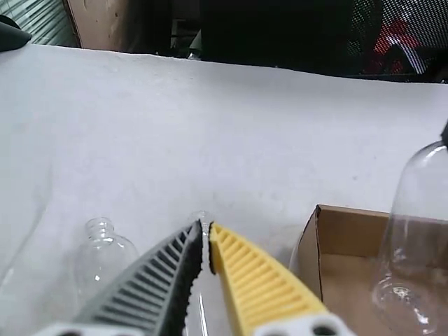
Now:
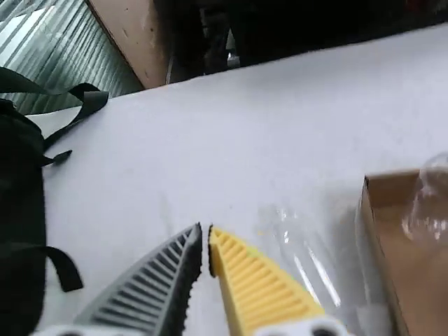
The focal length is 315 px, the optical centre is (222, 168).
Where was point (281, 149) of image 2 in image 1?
[223, 156]
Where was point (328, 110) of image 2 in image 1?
[285, 131]
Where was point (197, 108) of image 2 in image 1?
[137, 85]
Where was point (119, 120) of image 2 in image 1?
[32, 68]
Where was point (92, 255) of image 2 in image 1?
out of view
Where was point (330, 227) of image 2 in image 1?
hidden
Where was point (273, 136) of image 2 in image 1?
[218, 139]
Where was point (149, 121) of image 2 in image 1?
[71, 80]
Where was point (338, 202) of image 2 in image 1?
[275, 233]
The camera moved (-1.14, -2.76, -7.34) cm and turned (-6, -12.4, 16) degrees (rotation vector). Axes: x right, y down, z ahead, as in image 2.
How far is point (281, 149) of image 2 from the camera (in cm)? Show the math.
In image 1: (223, 156)
Lens distortion: small
With the camera's turn undone = (223, 156) rotated by (6, 12.4, -16) degrees = (284, 113)
Parallax in y = 113 - 149 = -36 px
Pixels from centre = 113 - 168 = -55 px
Depth = (focal length · move down - pixels from centre · move ahead) / parallax = (315 · (-2.76) - (-55) · (-7.34)) / (-36) = (-869.4 - 403.7) / (-36) = -1273.1 / (-36) = 35.4 cm
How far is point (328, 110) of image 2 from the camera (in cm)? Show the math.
In image 1: (285, 131)
Lens distortion: small
With the camera's turn undone = (285, 131) rotated by (6, 12.4, -16) degrees = (343, 66)
Parallax in y = 66 - 110 = -44 px
Pixels from centre = 66 - 168 = -102 px
Depth = (focal length · move down - pixels from centre · move ahead) / parallax = (315 · (-2.76) - (-102) · (-7.34)) / (-44) = (-869.4 - 748.68) / (-44) = -1618.08 / (-44) = 36.8 cm
